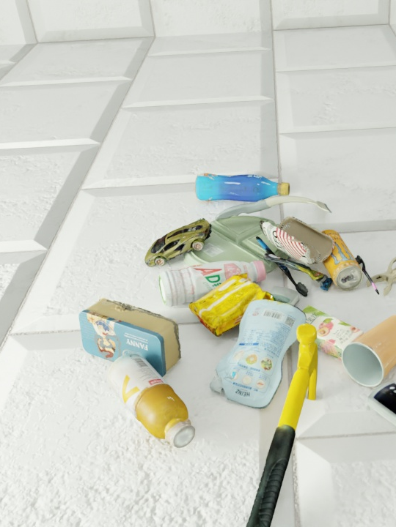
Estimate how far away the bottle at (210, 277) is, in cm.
126.5
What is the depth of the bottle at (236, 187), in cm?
157.5
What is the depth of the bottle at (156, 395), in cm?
100.1
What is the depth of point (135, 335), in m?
1.080
